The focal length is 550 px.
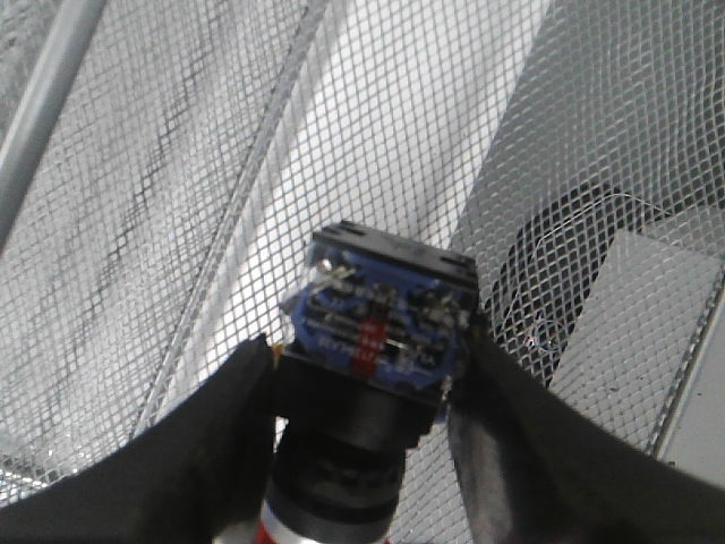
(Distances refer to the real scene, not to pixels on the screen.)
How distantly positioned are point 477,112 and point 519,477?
0.663ft

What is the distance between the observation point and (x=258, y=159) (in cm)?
25.6

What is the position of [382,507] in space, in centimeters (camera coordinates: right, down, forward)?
(0.4, 5.1, 10.9)

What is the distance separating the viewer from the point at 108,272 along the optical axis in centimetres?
25.4

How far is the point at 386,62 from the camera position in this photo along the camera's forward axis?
0.255 meters

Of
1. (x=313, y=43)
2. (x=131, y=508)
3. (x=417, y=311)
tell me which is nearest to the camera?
(x=131, y=508)

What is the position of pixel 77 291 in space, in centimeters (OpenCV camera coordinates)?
(-12.9, 2.0, 25.3)

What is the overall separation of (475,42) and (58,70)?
0.609 ft

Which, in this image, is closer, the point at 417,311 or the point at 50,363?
the point at 417,311

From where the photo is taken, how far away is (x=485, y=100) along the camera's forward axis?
0.841 feet

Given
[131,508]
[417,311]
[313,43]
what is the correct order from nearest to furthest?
[131,508], [417,311], [313,43]

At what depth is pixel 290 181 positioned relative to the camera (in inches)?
10.14

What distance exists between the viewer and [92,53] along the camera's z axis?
0.807 ft

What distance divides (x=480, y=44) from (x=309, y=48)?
78 millimetres

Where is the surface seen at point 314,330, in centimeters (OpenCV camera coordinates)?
(-0.9, 1.6, 10.7)

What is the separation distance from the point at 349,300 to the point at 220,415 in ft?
0.105

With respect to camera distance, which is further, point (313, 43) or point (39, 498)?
point (313, 43)

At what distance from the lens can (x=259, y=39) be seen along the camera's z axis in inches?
9.95

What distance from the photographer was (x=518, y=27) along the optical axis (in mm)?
256

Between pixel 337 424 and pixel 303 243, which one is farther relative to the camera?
pixel 303 243

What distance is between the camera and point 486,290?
0.267 meters

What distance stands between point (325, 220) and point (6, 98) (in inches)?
5.85

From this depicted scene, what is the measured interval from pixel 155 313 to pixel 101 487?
20.7 cm
